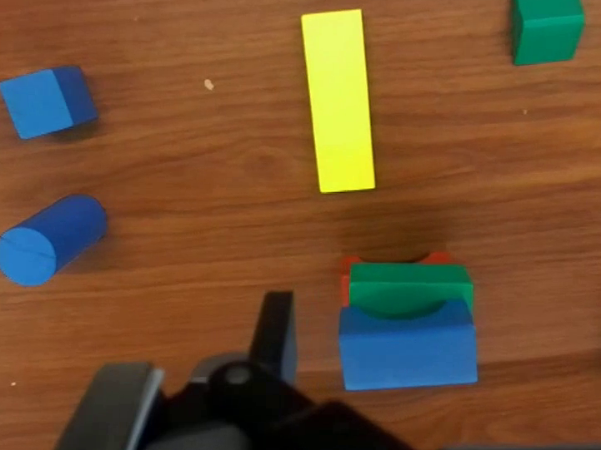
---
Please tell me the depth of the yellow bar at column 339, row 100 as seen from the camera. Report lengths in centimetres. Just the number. 30.7
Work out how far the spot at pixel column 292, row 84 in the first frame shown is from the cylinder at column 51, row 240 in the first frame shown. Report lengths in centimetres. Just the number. 14.3
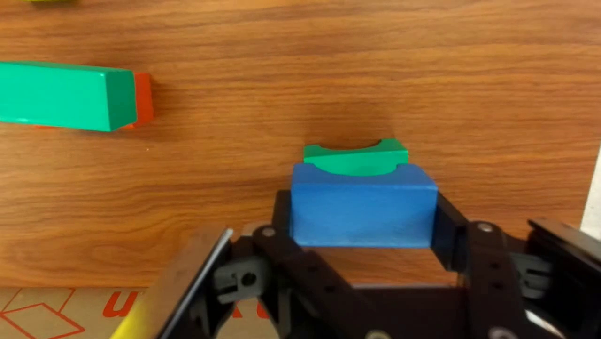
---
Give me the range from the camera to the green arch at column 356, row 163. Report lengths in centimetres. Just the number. 16.9
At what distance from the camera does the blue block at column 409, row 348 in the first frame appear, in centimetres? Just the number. 26.4
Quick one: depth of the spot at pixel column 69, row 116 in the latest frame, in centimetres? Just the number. 17.5
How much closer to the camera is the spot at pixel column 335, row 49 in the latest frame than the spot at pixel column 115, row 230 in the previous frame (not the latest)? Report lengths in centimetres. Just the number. 14.9
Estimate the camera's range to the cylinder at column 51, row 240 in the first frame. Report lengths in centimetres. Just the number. 30.9
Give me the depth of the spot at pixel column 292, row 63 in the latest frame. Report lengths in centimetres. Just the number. 22.2
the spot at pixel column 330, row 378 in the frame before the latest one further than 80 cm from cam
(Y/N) N
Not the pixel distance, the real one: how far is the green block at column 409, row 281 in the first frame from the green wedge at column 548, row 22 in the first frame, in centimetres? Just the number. 14.1
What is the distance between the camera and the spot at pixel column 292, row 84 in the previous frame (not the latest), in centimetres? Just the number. 32.8
